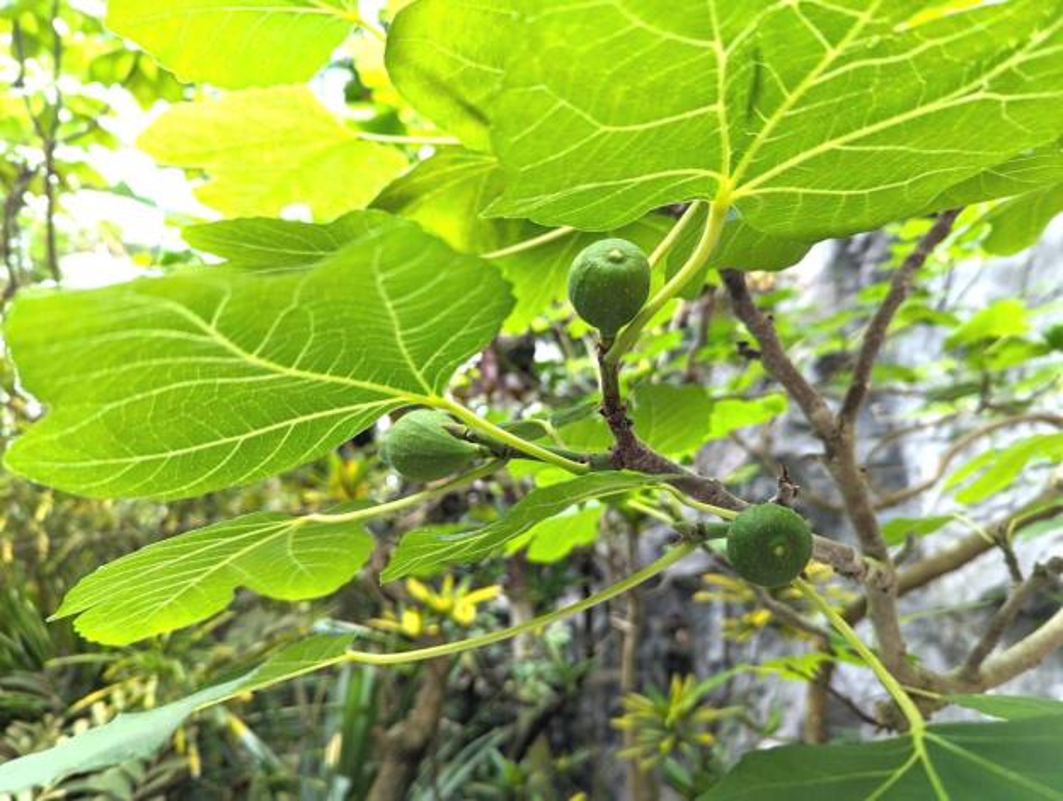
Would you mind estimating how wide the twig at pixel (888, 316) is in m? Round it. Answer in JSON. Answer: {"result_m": 0.01}
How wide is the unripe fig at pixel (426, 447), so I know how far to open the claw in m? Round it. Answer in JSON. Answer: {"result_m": 0.03}
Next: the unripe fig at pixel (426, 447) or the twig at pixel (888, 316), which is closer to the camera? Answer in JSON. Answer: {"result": "unripe fig"}
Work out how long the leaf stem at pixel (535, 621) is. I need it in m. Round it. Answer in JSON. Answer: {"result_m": 0.15}
